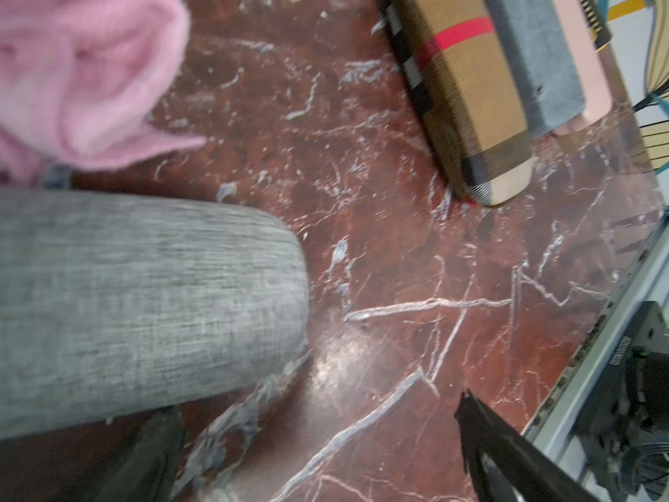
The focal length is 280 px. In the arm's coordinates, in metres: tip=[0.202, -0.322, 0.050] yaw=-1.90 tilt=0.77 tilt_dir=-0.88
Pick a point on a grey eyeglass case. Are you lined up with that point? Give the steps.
Grey eyeglass case: pixel (94, 304)
Spot straight below the gripper: (281, 378)
Gap right in the picture ≈ -0.065 m
Gap up in the picture ≈ 0.033 m
Picture right, in the arm's axes = (cos(yaw), sin(yaw)) = (cos(-1.90), sin(-1.90)) = (-0.323, -0.946)
Picture up, in the arm's axes = (-sin(yaw), cos(yaw)) = (0.946, -0.323)
Move = gap right · picture right + gap up · picture up = -0.065 · (-0.323, -0.946) + 0.033 · (0.946, -0.323) = (0.052, 0.051) m
Target = tip + move = (0.202, -0.322) + (0.052, 0.051) = (0.254, -0.271) m
Distance to move = √(0.052² + 0.051²) = 0.073 m
Lined up (within 0.02 m)? 0.073 ≥ 0.02, so no
